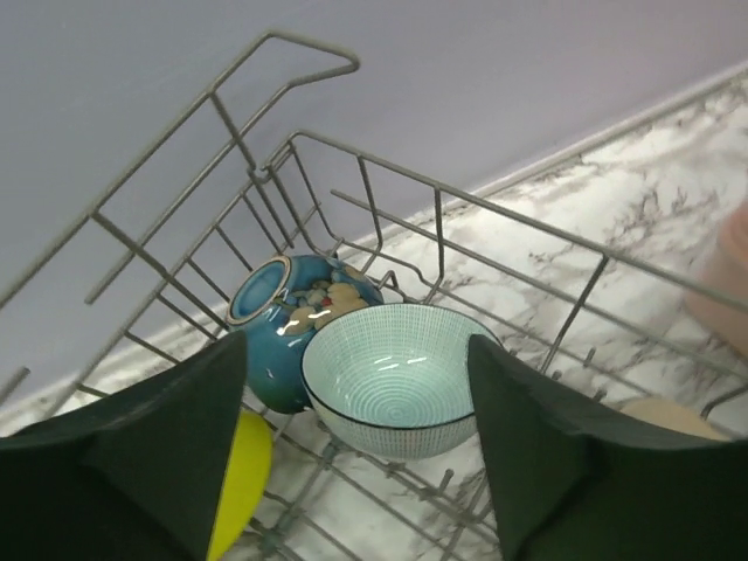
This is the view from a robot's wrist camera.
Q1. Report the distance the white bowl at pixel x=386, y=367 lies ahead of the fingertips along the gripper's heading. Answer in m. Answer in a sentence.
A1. Along the gripper's pointing direction, the white bowl at pixel x=386, y=367 lies ahead of the fingertips by 0.060 m.

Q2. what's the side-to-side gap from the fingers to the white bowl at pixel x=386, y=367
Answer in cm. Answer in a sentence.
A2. The side offset from the fingertips to the white bowl at pixel x=386, y=367 works out to 1.2 cm to the right.

